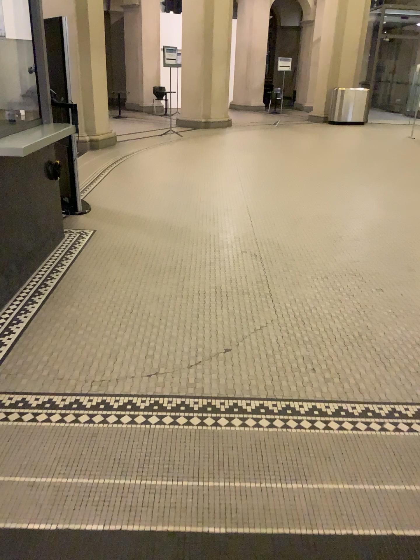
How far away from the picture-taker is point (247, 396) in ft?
7.42

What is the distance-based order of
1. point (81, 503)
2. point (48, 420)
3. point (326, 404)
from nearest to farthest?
point (81, 503) < point (48, 420) < point (326, 404)

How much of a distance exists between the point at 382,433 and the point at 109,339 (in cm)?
152

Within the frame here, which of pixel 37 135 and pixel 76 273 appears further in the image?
pixel 76 273

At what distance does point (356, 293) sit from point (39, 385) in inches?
87.5

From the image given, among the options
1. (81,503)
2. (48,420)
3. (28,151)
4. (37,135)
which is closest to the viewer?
(81,503)

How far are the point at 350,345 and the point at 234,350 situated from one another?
2.25 ft

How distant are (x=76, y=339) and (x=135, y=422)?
2.60 ft

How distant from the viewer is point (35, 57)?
354 cm

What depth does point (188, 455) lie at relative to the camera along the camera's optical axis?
1.90 meters

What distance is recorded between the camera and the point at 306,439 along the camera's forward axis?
1998mm

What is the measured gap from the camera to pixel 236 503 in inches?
67.0

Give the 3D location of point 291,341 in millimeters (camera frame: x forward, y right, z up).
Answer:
(2732, 481, -396)

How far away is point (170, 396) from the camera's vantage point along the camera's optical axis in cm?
223

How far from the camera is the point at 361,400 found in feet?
7.38

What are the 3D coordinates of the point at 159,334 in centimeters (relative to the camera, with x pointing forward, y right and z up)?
(274, -29, -36)

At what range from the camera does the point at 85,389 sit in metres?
2.26

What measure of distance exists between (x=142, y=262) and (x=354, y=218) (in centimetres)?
248

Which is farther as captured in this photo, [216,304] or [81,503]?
[216,304]

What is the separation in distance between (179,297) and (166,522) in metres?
1.74

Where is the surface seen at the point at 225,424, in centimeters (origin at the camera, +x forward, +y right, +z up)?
(207, 7, -67)

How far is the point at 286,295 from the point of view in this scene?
329 centimetres

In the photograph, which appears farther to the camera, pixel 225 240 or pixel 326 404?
pixel 225 240
